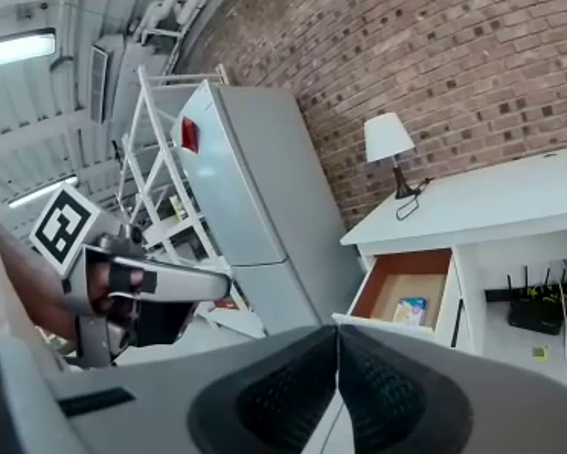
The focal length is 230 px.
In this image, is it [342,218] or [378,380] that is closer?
[378,380]

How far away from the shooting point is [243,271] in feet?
4.266

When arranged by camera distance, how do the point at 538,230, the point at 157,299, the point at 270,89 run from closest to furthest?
the point at 157,299 → the point at 538,230 → the point at 270,89

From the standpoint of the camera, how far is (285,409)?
0.236 ft

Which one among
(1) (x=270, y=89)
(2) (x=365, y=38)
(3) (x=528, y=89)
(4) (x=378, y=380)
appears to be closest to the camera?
(4) (x=378, y=380)

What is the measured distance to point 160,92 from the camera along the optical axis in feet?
4.447

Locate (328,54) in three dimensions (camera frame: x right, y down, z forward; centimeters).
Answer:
(20.3, -95.4, 106.3)

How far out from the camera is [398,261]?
0.746 meters

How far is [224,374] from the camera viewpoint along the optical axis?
0.214ft

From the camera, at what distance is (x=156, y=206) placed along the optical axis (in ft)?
6.976

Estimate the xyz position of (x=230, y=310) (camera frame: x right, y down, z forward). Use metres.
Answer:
(-0.471, 0.716, 1.996)

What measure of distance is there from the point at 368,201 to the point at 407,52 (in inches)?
32.56

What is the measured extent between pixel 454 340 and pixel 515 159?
2.693 feet

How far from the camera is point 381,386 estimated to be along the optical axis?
6.7cm

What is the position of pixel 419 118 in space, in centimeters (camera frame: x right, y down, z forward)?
(62.1, -52.0, 88.3)

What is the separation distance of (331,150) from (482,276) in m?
1.103

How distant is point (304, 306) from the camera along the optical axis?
1077 mm

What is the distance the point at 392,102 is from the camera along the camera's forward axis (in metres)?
0.947

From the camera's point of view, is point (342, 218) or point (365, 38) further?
point (342, 218)

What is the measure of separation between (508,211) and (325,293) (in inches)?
36.88

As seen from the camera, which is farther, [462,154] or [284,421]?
[462,154]

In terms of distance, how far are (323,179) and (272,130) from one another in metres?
0.419

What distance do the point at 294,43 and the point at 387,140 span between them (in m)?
0.924
